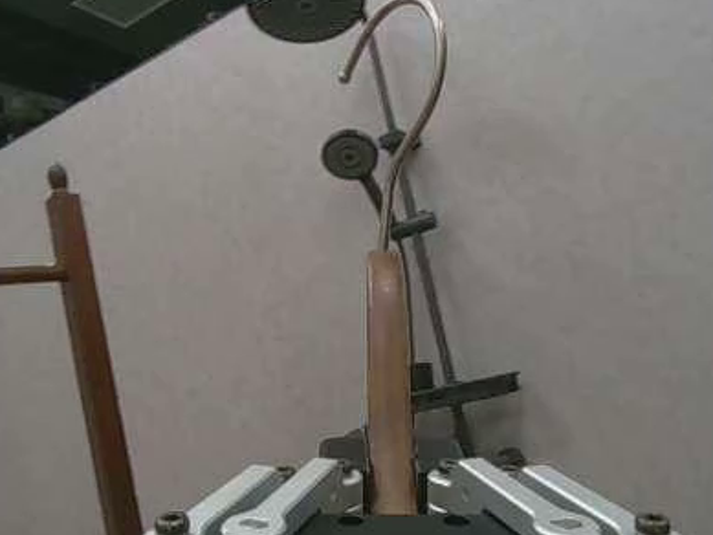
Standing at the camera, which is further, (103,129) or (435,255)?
(103,129)

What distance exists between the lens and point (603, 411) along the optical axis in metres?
1.136

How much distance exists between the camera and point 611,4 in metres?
1.137

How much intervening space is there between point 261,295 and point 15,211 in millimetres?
828

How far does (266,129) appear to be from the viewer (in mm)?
1466

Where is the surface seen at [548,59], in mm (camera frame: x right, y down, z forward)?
(317, -342, 1187)

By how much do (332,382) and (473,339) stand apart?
11.71 inches

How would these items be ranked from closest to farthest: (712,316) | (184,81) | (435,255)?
(712,316), (435,255), (184,81)

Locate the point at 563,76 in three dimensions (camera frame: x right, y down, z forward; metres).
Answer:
(0.337, -0.311, 1.173)

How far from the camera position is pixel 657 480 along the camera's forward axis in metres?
1.094

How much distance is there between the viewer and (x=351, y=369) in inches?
54.79

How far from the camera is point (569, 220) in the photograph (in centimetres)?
116.7

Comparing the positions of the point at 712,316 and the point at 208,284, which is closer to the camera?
the point at 712,316

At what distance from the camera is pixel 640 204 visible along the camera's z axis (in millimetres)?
1113

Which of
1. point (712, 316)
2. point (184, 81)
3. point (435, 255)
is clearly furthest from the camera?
point (184, 81)

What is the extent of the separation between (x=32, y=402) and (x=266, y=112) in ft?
3.268

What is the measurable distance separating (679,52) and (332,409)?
86.2 centimetres

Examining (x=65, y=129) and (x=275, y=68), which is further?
(x=65, y=129)

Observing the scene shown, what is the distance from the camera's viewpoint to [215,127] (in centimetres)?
153.3

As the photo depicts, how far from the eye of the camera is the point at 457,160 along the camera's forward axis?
4.173 feet

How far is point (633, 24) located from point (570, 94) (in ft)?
0.447

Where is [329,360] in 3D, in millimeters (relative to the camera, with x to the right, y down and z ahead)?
(-52, 178, 1379)

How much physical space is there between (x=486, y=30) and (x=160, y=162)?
773 mm
